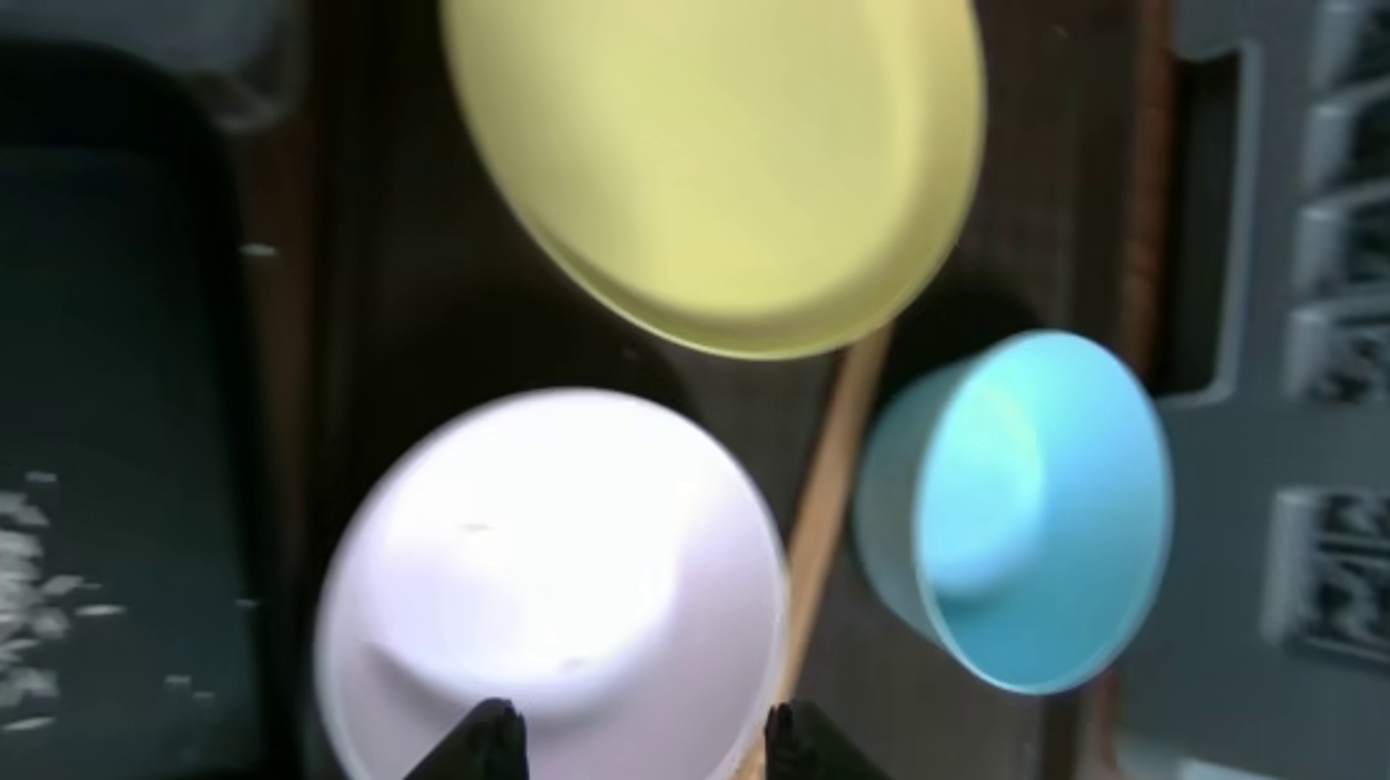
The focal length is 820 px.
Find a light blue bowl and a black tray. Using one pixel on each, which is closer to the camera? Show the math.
Light blue bowl: at (1012, 502), depth ≈ 31.7 cm
Black tray: at (41, 284), depth ≈ 19.0 cm
Comparison: 19.0 < 31.7
Closer: black tray
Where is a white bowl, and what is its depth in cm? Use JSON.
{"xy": [560, 565], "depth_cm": 24.5}
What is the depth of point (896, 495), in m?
0.266
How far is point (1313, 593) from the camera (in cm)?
30.1
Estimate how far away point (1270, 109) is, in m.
0.323
